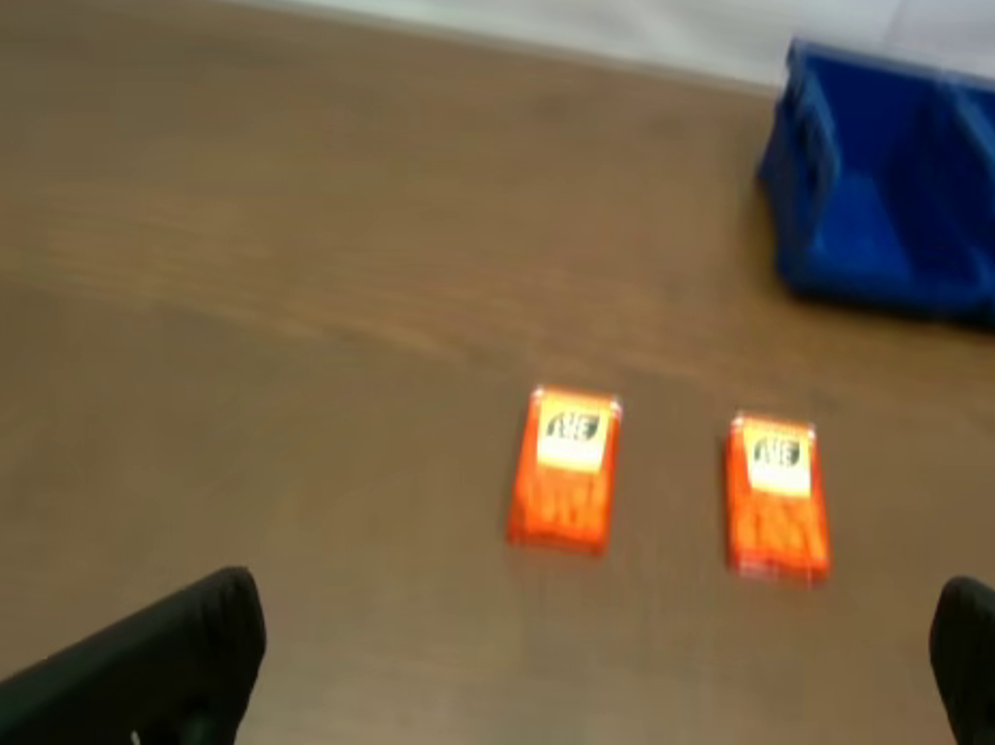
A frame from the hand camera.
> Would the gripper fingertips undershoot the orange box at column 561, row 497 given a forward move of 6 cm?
Yes
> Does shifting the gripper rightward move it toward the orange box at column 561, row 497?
No
